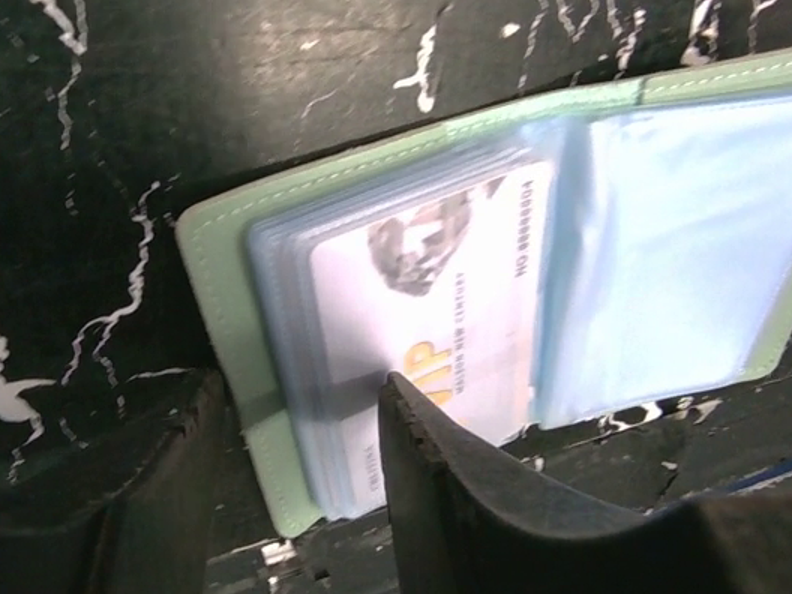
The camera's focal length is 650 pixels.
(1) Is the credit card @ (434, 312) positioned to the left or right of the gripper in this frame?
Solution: right
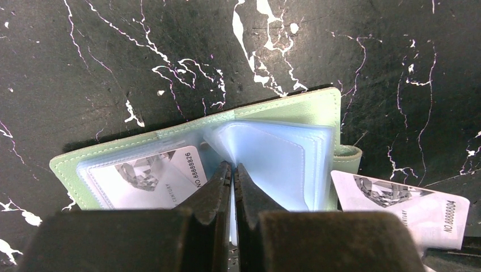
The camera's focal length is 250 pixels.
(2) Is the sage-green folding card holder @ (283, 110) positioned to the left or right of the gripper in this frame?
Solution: right
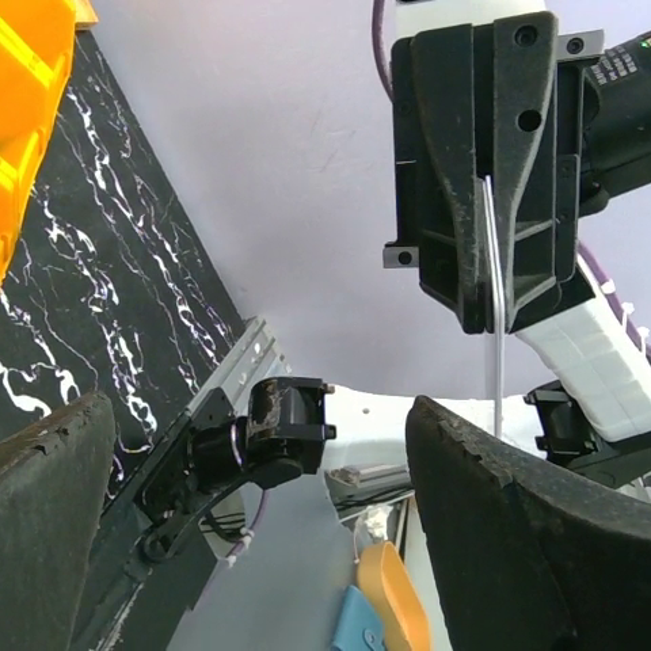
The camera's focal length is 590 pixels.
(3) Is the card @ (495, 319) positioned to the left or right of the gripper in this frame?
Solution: right
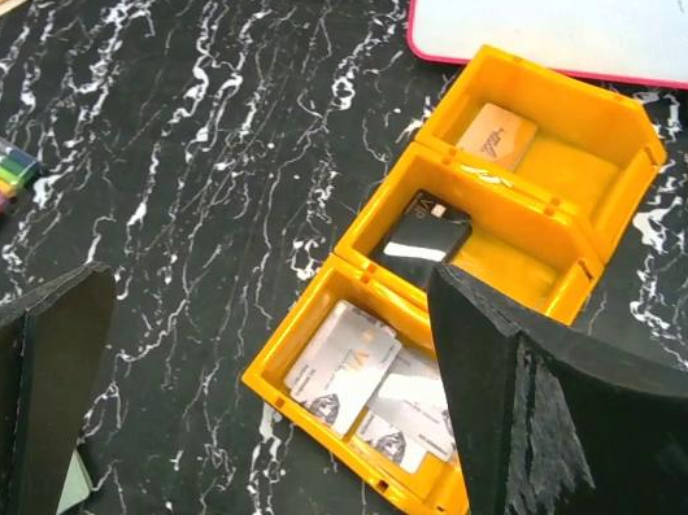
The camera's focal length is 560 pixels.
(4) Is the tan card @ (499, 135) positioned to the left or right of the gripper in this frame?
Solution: right
